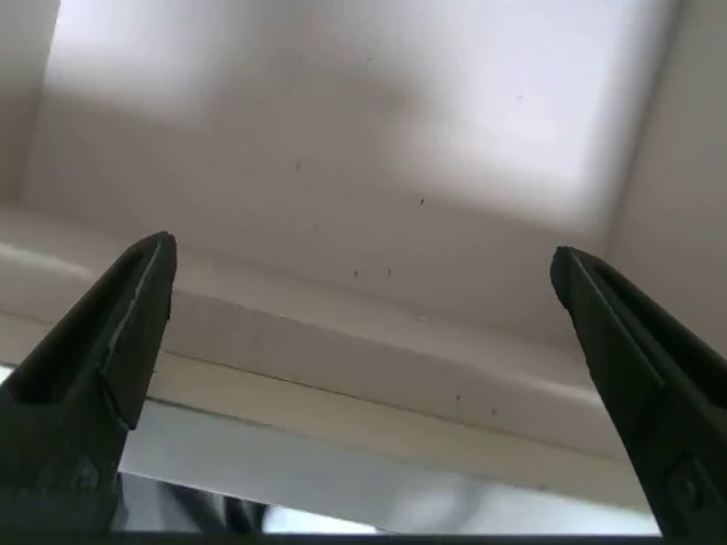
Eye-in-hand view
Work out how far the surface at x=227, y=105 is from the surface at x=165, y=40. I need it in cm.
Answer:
4.5 cm
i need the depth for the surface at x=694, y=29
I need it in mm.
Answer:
254 mm
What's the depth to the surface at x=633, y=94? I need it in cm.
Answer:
27.3 cm
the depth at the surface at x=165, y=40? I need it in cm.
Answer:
24.5 cm
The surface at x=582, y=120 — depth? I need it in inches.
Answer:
10.7 in
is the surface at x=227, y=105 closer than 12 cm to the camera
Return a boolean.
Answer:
False
